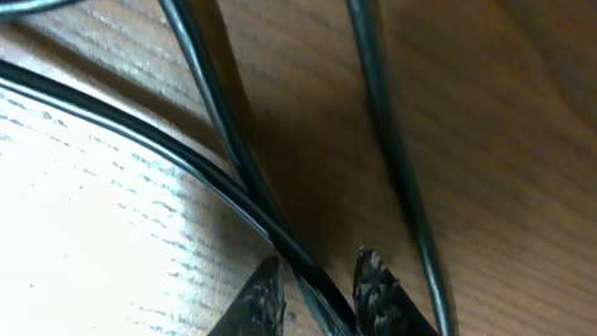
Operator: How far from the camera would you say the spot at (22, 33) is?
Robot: 3.1 inches
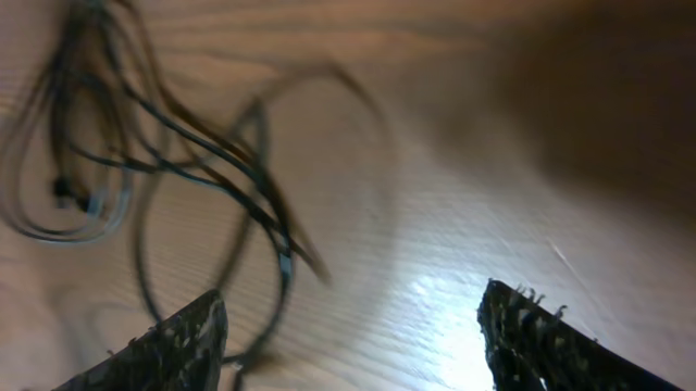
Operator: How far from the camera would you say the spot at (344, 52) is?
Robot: 6.5 inches
